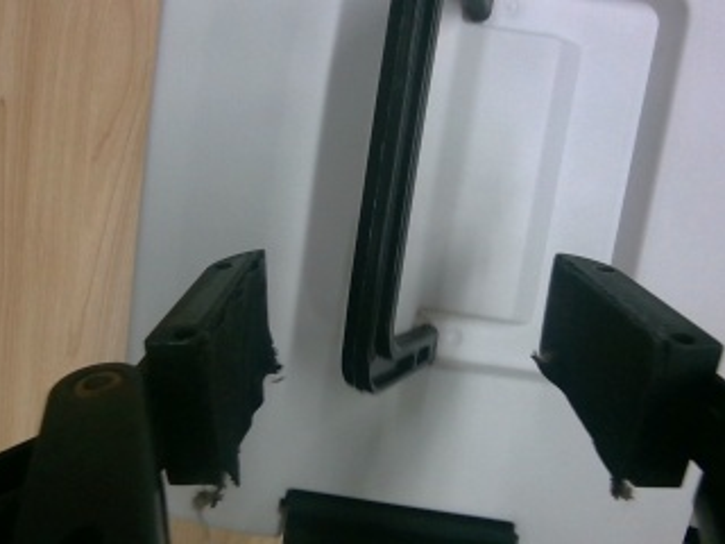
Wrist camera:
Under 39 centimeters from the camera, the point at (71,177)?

Yes.

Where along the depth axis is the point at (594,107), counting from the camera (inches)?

5.4 inches.

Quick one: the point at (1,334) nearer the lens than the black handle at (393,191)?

No.

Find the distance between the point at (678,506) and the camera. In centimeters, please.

13.0 centimeters.

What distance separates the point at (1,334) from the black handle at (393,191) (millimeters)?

304 millimeters.

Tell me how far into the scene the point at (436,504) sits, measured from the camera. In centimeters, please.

14.4 centimeters.

